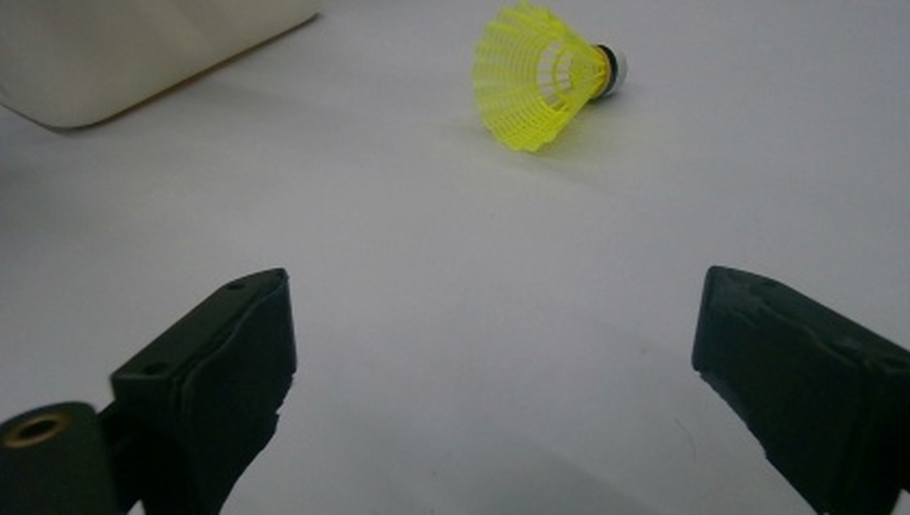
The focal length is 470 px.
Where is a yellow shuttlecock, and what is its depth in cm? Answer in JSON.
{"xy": [541, 69], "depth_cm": 24.8}
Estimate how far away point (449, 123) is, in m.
0.26
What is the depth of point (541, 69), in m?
0.25
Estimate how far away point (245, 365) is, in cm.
7.3
